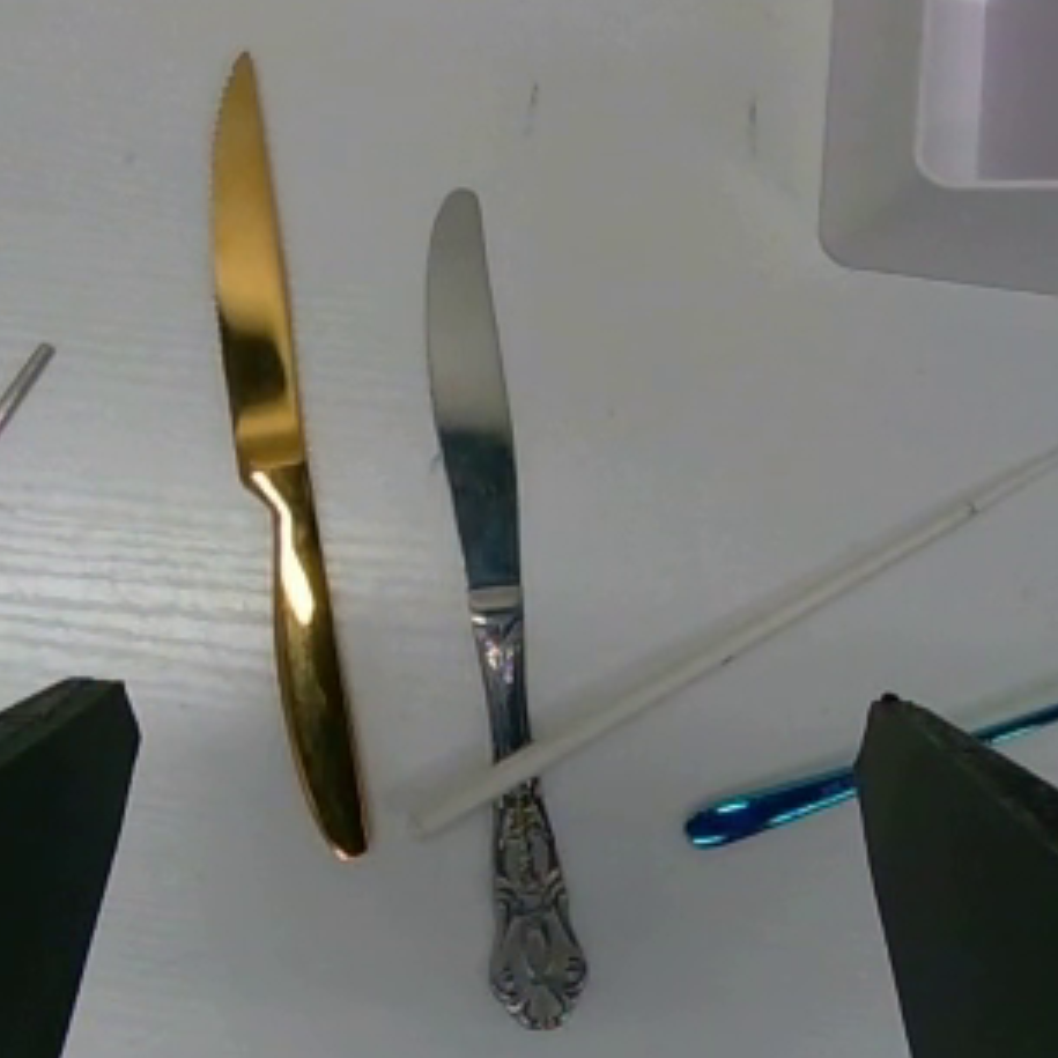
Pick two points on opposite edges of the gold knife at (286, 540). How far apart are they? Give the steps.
Actual size: about 20.4 cm
Opposite edges: (222, 95), (331, 846)
Apparent size = sqrt((331 - 222)^2 + (846 - 95)^2) = 759 px
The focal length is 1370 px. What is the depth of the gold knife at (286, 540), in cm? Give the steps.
Depth = focal length * actual size / apparent size = 1370 * 20.4 / 759 = 36.8 cm
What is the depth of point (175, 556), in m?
0.36
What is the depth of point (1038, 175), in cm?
35.9
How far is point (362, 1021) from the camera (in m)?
0.36
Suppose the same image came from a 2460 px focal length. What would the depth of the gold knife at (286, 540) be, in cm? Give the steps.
Depth = focal length * actual size / apparent size = 2460 * 20.4 / 759 = 66.1 cm
